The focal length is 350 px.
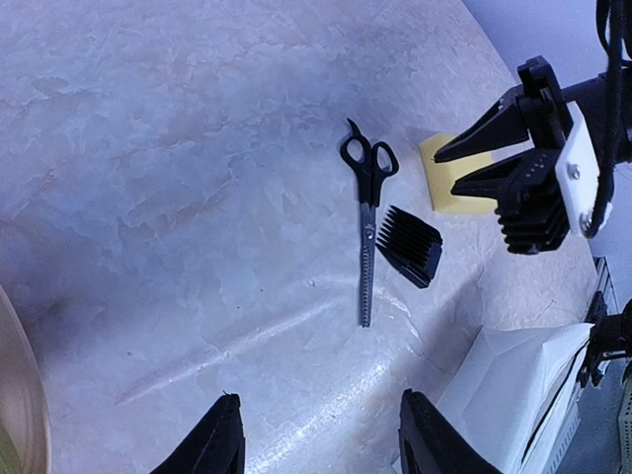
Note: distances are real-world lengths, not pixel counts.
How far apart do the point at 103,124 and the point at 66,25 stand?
4.12 inches

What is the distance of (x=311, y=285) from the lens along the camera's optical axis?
23.3 centimetres

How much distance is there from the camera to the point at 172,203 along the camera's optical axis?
201 millimetres

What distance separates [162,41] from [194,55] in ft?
0.093

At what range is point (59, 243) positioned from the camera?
0.162m

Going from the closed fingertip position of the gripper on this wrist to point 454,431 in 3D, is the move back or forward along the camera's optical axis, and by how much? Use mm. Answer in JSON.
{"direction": "back", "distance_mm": 25}

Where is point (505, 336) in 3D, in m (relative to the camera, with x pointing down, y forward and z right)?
(0.085, 0.264, 0.163)

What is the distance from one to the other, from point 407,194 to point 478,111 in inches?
8.39

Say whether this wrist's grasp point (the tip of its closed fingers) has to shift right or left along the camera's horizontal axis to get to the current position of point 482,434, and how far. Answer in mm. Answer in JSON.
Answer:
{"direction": "right", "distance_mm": 108}

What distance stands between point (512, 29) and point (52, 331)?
78.7 centimetres

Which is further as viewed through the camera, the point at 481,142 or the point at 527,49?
the point at 527,49

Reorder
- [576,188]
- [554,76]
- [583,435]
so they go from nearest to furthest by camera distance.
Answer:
[576,188]
[554,76]
[583,435]

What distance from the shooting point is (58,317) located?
154mm

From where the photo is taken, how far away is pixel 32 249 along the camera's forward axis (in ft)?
0.503

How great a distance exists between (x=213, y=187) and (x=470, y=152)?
167 mm

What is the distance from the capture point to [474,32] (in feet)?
1.605

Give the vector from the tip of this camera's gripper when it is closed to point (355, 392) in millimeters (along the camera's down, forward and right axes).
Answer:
(58, 136, 26)

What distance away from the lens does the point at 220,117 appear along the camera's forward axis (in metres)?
0.229

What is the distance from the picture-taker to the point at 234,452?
8.3 cm

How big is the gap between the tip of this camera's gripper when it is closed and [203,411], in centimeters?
12.1

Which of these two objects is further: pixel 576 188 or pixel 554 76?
pixel 554 76

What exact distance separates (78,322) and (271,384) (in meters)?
0.121

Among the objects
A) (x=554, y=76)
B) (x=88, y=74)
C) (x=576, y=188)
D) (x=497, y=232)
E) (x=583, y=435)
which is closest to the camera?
(x=576, y=188)

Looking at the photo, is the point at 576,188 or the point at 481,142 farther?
the point at 481,142

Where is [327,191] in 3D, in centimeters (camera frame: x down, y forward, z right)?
(-3.5, 25.7, 0.8)

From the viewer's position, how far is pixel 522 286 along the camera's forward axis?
14.27 inches

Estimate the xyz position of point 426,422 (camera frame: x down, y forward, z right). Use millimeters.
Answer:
(45, 74, 26)
